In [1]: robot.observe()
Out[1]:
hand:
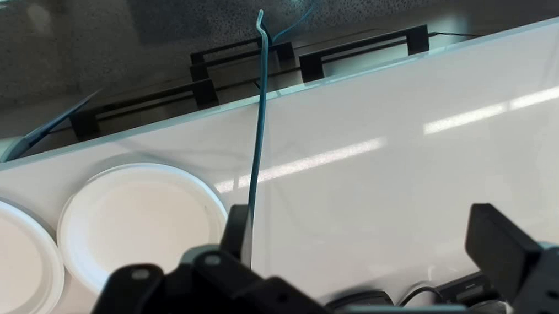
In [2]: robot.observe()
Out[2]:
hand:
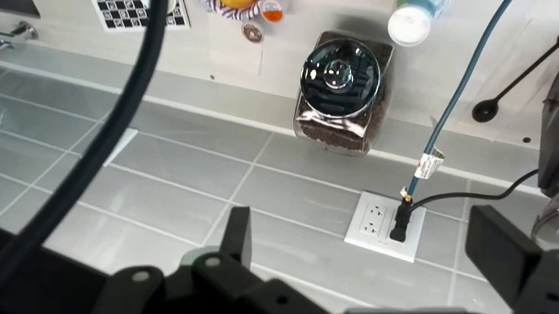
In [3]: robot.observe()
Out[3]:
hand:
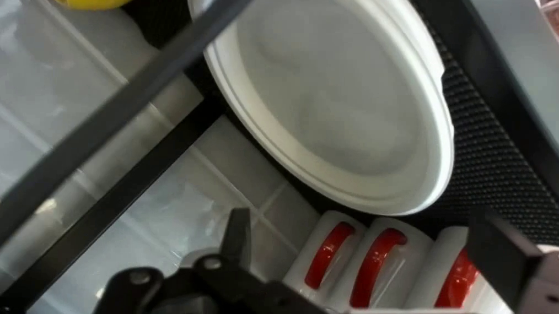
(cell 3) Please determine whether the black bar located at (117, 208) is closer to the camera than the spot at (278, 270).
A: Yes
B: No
A
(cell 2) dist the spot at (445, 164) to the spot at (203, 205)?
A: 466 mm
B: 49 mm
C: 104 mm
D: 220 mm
A
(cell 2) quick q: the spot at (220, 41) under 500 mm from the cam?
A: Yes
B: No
B
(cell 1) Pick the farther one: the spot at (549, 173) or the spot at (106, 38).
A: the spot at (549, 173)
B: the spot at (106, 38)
B
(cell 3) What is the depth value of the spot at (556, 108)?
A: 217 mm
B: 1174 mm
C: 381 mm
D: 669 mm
A
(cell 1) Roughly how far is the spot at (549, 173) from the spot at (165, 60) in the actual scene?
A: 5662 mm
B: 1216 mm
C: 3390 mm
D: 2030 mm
B
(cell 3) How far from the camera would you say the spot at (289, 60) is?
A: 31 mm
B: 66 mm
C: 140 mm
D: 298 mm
D
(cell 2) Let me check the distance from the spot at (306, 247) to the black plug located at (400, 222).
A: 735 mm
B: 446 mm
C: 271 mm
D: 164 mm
D
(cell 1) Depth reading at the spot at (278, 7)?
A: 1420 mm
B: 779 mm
A
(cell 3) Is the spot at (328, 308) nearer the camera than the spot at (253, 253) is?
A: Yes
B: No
A
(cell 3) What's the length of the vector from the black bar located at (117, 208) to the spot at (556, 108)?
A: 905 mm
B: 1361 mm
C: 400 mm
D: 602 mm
C
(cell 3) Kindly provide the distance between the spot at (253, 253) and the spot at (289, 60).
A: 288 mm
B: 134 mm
A
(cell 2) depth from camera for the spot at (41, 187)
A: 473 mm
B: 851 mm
B
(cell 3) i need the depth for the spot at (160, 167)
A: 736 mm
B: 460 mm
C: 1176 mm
B
